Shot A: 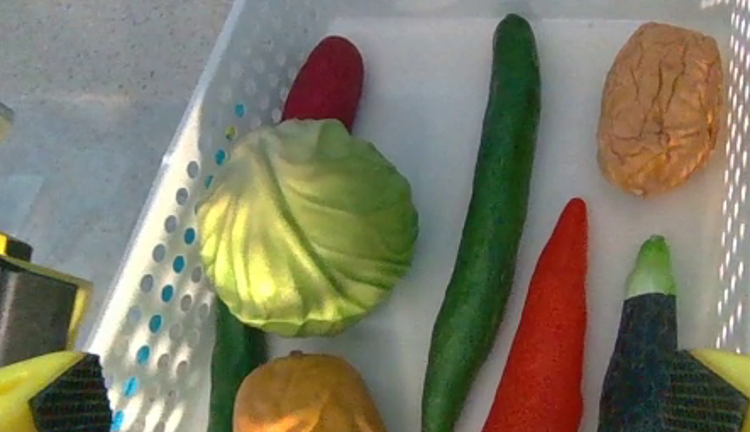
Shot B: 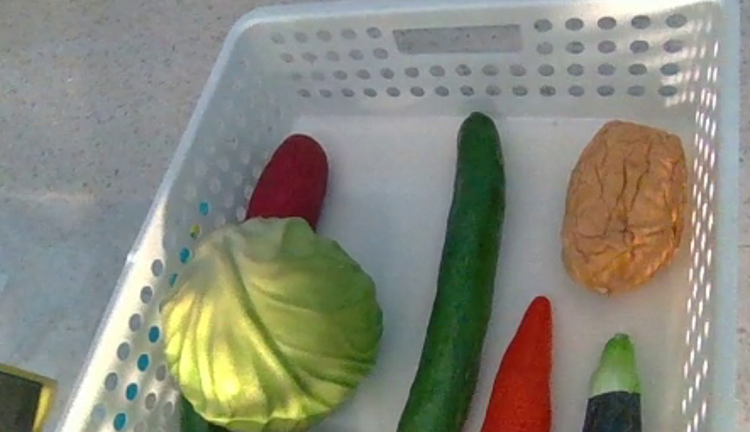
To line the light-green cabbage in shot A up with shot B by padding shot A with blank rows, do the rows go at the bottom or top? top
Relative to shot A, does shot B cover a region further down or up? up
